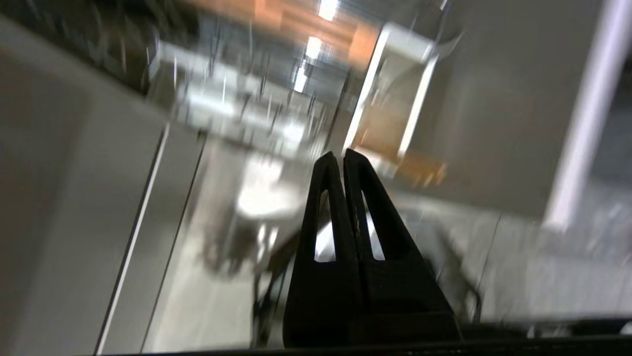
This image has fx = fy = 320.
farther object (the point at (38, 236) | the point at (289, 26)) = point at (289, 26)
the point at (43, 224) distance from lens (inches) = 10.0
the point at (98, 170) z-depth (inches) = 12.2
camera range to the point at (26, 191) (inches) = 8.8
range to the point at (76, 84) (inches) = 9.5
